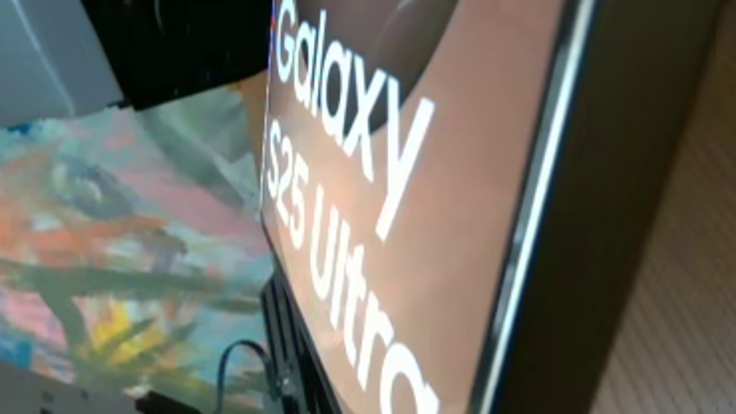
**Does pixel <709, 90> or pixel <146, 361> sit farther from the camera?**
pixel <146, 361>

**Pixel <195, 261> or pixel <195, 120>, which one's closer?**
pixel <195, 120>

**farther from camera: pixel <180, 385> or pixel <209, 249>?**
pixel <180, 385>

**Depth estimate for pixel <116, 387>, please. Measure in inches.**
52 in

**From pixel <195, 120>, how far is pixel <146, 361> (inches)?**
24 in

